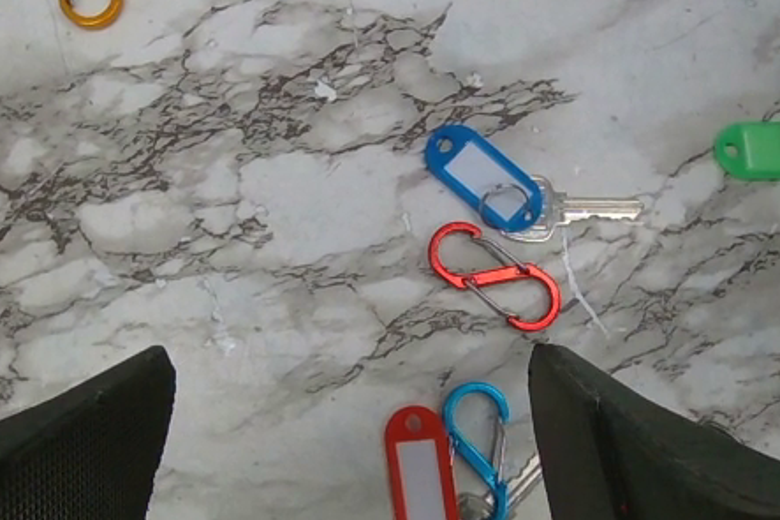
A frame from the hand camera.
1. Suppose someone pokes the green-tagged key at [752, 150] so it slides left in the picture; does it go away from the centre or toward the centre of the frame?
toward the centre
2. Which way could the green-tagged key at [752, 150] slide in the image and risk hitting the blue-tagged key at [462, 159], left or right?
left
